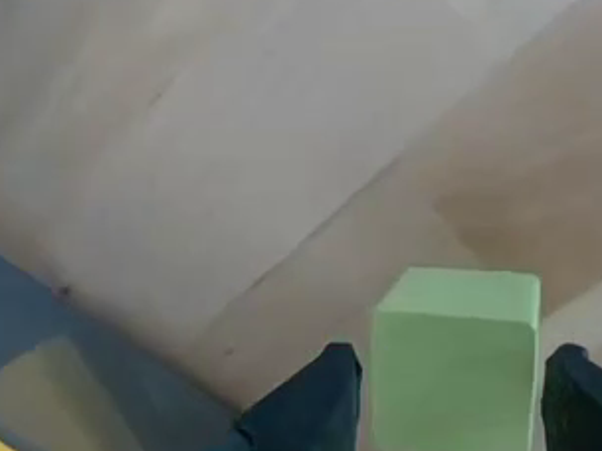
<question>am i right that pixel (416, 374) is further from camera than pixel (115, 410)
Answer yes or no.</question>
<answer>No.</answer>
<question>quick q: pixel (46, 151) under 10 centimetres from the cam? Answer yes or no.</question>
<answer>No.</answer>
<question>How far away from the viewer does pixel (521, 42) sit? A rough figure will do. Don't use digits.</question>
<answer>Twelve centimetres.</answer>
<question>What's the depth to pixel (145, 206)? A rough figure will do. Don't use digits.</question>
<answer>Sixteen centimetres.</answer>
